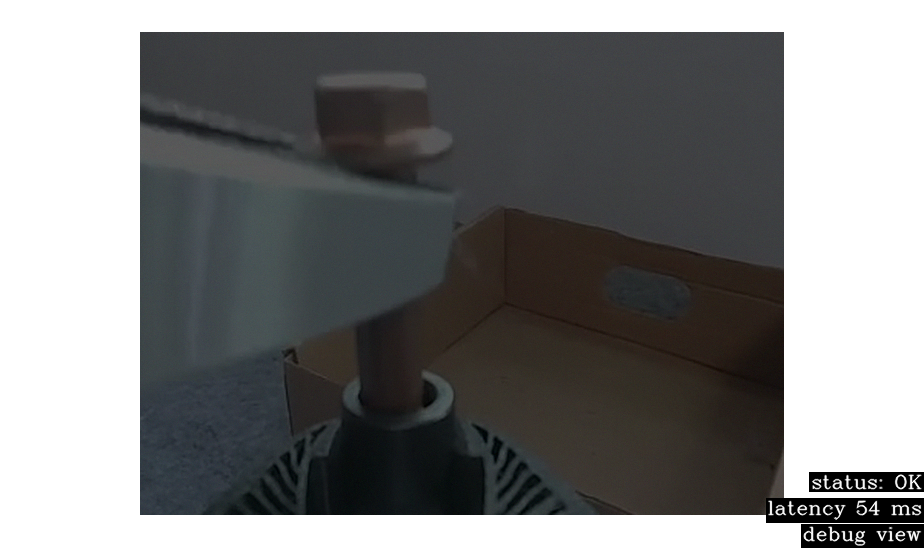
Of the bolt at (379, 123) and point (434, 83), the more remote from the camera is point (434, 83).
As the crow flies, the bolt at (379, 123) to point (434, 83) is 465 mm.
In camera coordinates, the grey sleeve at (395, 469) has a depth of 111 mm.
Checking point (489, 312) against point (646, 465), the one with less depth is point (646, 465).
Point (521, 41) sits 497 mm from the camera.
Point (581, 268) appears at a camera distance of 407 mm.
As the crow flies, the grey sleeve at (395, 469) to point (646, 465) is 226 mm.
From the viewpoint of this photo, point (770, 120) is 433 mm away.
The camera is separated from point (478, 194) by 566 mm.
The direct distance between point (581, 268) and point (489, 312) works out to 66 mm.
